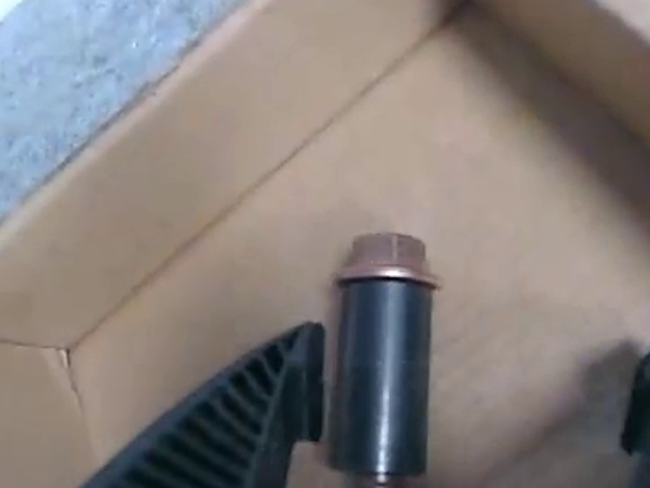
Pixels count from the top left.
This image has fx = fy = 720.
measured distance point (367, 319) to the box floor at pixel (522, 211) = 39 mm
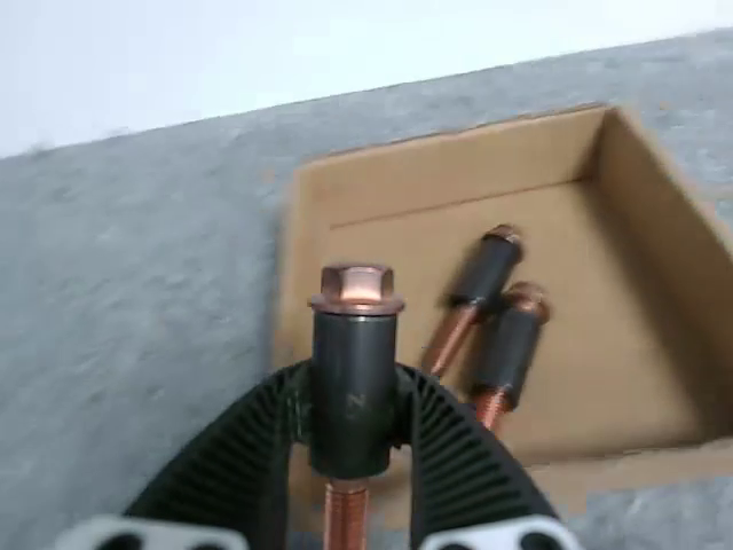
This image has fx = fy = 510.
measured distance point (612, 473) to the cardboard box at pixel (344, 189) = 169 mm
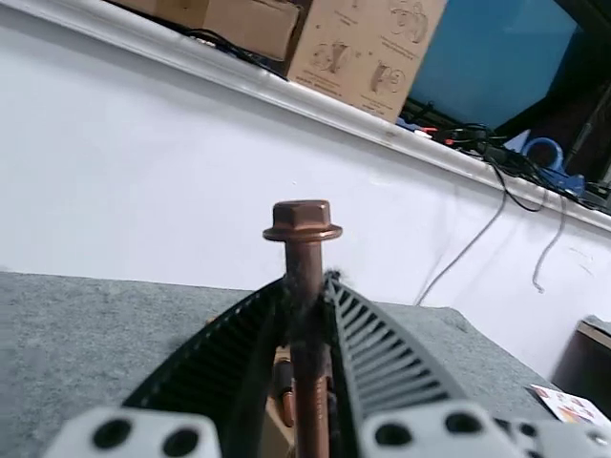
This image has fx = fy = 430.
measured distance the bolt at pixel (303, 229) to point (141, 369) = 291 mm
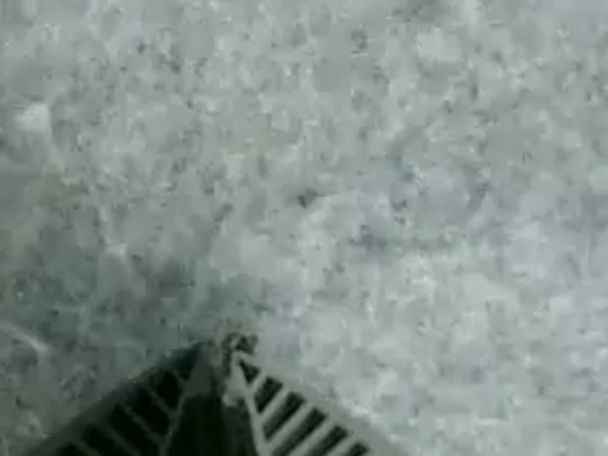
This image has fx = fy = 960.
measured distance point (180, 176) to point (463, 444) = 59 mm
